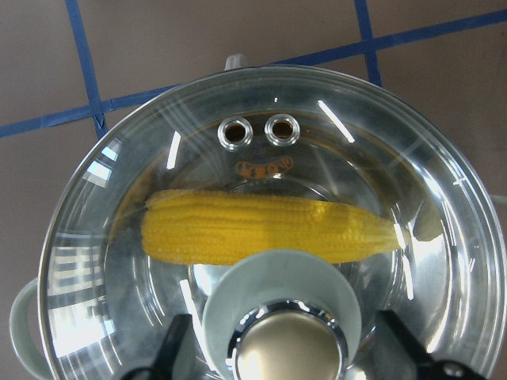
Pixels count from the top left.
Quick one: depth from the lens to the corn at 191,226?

~9.1 in

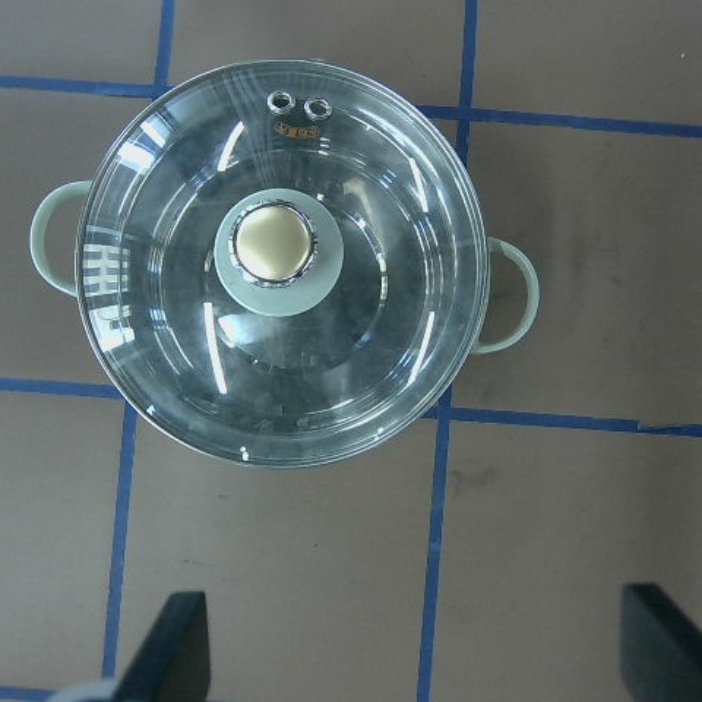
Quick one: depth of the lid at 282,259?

~13.2 in

